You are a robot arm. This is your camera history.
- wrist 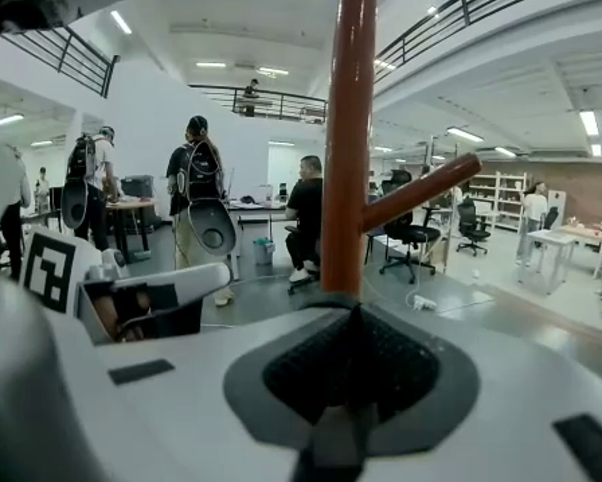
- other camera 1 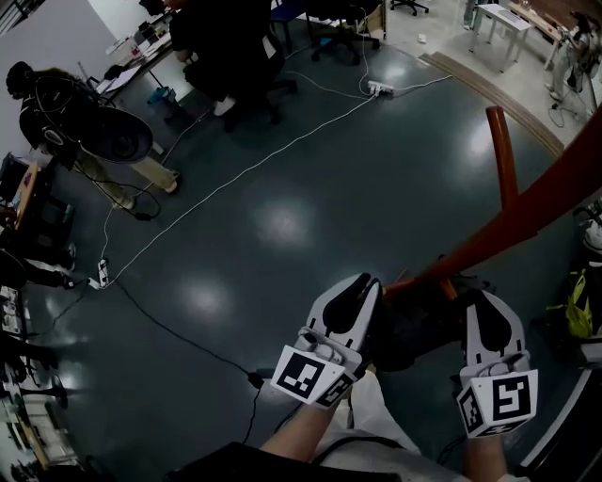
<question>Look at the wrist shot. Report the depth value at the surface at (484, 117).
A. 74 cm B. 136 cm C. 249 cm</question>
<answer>C</answer>
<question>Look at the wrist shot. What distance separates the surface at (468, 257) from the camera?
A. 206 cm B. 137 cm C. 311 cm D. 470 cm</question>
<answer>C</answer>
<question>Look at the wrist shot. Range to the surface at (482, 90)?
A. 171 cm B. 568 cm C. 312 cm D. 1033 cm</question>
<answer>A</answer>
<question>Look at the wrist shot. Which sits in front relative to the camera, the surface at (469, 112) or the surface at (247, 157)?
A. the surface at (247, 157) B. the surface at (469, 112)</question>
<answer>B</answer>
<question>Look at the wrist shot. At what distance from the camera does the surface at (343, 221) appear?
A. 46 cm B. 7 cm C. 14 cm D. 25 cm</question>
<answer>C</answer>
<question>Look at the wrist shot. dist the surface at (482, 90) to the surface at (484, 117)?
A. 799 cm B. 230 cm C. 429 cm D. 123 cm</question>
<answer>D</answer>
